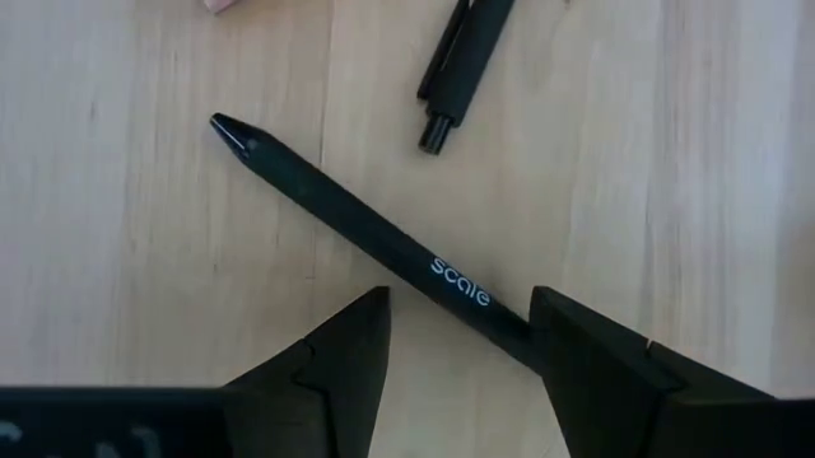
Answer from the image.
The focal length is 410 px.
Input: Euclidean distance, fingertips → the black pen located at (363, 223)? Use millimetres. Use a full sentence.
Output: The black pen located at (363, 223) lies roughly 33 millimeters from the fingertips.
